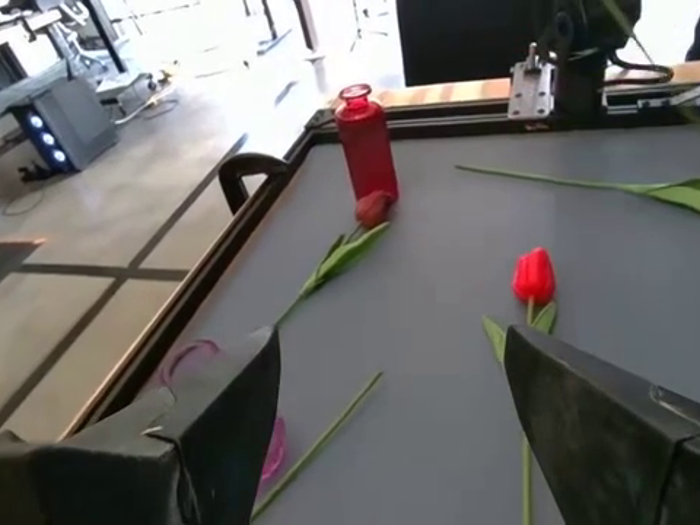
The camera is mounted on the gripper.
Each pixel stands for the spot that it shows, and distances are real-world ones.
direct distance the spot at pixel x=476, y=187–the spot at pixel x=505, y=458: 33 centimeters
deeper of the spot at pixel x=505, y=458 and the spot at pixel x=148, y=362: The spot at pixel x=148, y=362
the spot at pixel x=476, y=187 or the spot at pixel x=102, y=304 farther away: The spot at pixel x=102, y=304
